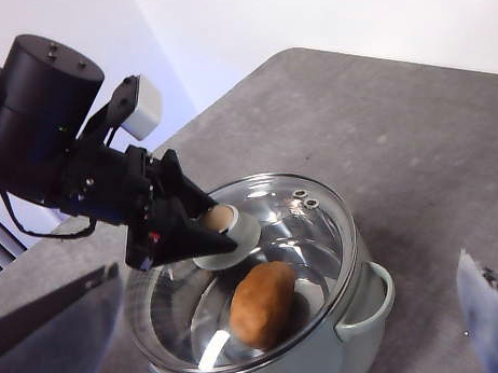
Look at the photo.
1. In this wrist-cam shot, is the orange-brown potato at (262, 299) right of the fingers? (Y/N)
N
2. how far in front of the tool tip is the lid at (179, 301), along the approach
12.8 inches
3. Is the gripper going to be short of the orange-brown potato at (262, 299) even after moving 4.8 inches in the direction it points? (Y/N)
Y
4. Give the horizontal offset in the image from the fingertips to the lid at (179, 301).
left: 4.8 inches
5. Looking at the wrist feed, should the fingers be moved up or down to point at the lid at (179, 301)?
down
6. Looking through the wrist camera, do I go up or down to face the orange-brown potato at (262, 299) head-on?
down
